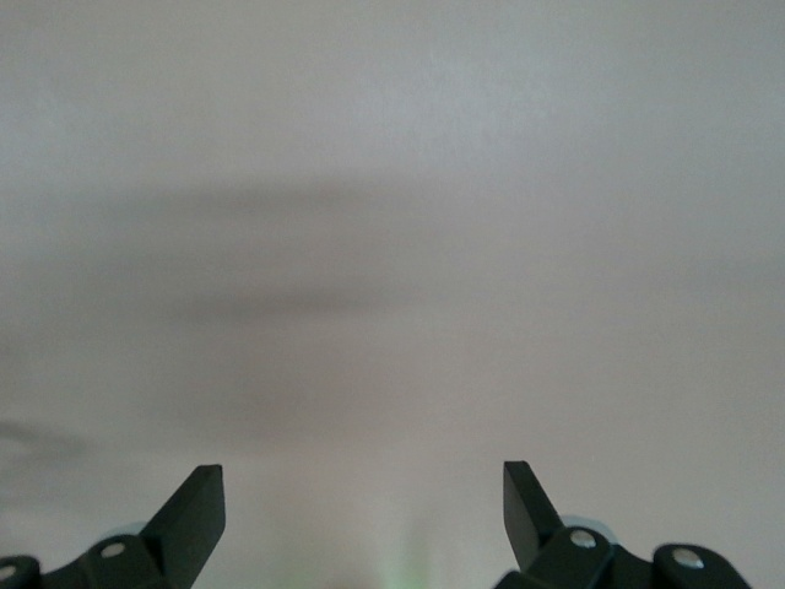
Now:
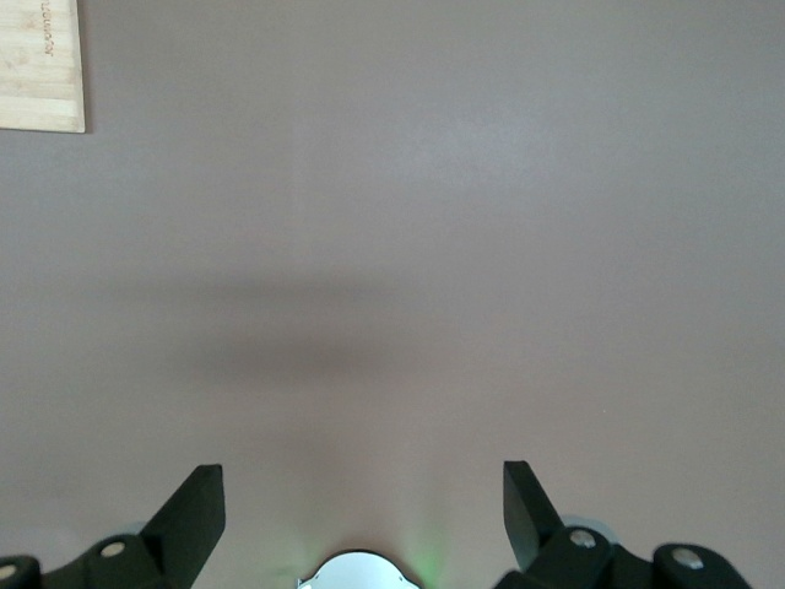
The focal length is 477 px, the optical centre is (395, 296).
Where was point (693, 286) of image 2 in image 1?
[690, 327]
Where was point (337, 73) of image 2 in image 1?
[267, 102]
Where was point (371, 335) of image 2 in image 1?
[332, 398]
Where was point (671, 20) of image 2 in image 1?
[673, 21]
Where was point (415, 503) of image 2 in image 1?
[393, 559]
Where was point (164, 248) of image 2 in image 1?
[83, 317]
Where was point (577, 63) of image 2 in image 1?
[559, 78]
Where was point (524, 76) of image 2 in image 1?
[496, 97]
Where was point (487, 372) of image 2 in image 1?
[464, 428]
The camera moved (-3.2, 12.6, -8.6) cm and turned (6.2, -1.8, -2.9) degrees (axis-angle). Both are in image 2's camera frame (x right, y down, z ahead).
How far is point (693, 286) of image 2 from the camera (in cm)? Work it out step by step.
Match in image 1: (690, 327)
Lens distortion: small
Without the rotation = (690, 327) rotated by (-6.2, 1.8, 2.9) degrees = (712, 396)
Disparity in y = 396 − 286 = 110 px
Pixels from centre = 396 − 296 = 100 px
Depth = (focal length × move down − pixels from centre × move ahead) / disparity = (477 × 12.6 − 100 × (-8.6)) / 110 = (6010.2 − (-860)) / 110 = 6870.2 / 110 = 62.5 cm
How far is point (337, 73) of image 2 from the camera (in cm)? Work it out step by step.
Match in image 1: (267, 102)
Lens distortion: small
Without the rotation = (267, 102) rotated by (-6.2, 1.8, 2.9) degrees = (296, 156)
Disparity in y = 156 − 73 = 83 px
Pixels from centre = 156 − 296 = -140 px
Depth = (focal length × move down − pixels from centre × move ahead) / disparity = (477 × 12.6 − (-140) × (-8.6)) / 83 = (6010.2 − 1204) / 83 = 4806.2 / 83 = 57.9 cm
